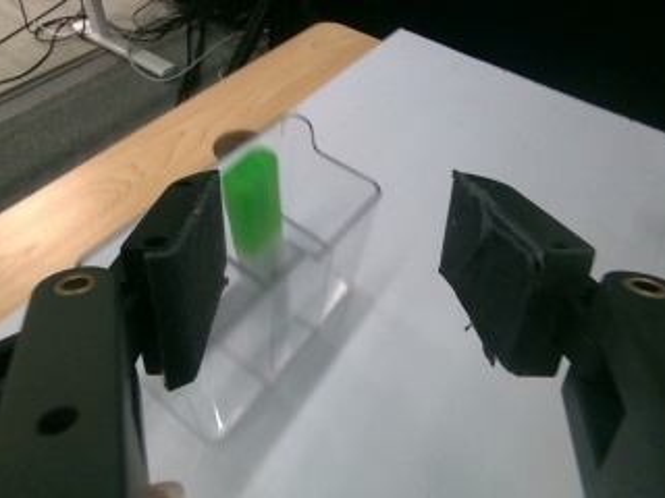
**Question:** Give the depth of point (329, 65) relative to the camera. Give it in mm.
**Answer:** 485 millimeters

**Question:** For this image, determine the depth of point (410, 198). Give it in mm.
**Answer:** 341 millimeters

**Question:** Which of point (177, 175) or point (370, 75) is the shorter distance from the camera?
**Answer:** Point (177, 175)

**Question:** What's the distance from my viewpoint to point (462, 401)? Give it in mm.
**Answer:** 247 millimeters

